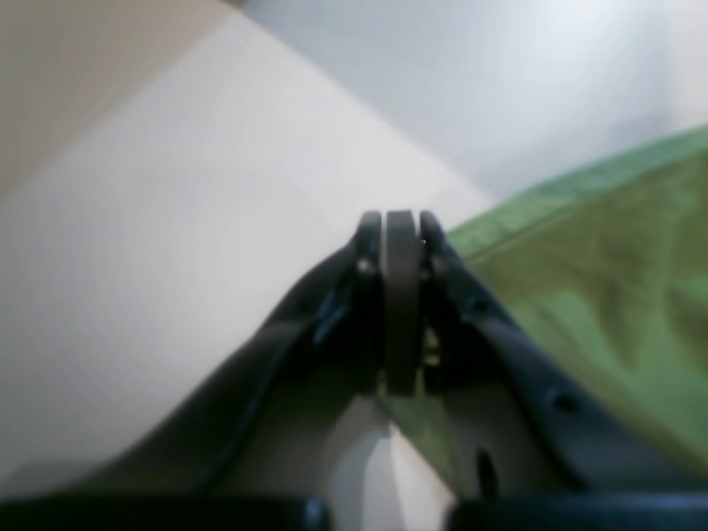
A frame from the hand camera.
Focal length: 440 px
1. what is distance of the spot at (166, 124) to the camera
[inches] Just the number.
6.0
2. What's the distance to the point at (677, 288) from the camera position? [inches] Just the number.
5.1
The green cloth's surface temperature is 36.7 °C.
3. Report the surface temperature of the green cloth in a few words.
36.7 °C
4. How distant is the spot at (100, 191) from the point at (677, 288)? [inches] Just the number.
7.2
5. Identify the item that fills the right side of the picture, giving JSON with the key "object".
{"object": "green cloth"}
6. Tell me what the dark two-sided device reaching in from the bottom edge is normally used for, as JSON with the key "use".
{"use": "gripping and holding objects"}
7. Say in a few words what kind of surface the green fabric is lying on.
a pale, whitish surface
